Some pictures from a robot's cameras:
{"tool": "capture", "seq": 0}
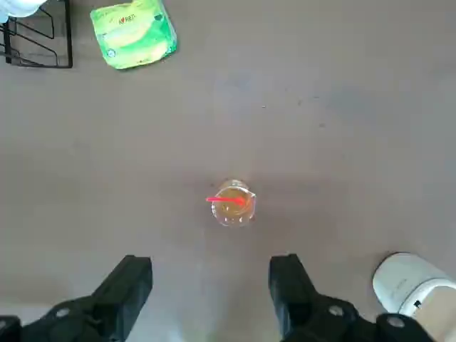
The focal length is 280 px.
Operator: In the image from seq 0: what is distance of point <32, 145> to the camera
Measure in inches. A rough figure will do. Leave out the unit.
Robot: 23
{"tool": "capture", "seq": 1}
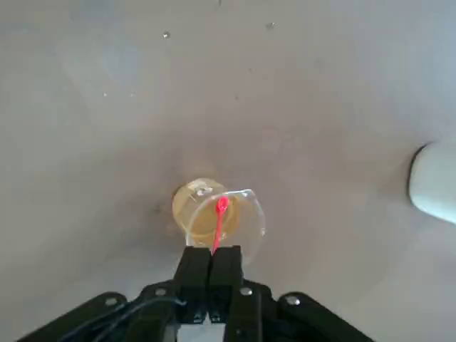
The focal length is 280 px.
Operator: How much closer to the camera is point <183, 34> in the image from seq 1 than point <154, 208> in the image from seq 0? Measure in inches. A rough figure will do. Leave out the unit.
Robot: 12
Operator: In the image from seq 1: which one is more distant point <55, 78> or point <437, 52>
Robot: point <437, 52>
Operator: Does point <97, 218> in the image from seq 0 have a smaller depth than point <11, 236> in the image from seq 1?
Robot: no
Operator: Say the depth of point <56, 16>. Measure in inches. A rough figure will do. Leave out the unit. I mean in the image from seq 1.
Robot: 10
